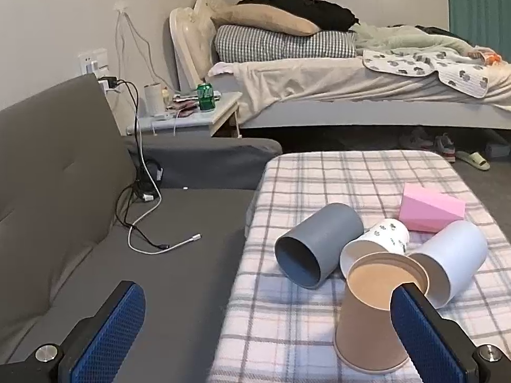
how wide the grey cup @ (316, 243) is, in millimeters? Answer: 64 mm
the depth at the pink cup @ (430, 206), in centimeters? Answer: 41.2 cm
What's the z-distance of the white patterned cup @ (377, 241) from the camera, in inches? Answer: 13.2 in
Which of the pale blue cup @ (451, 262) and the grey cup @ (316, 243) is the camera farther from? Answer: the grey cup
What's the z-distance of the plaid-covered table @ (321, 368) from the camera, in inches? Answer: 11.0 in
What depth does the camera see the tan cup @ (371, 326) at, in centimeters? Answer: 24.2 cm
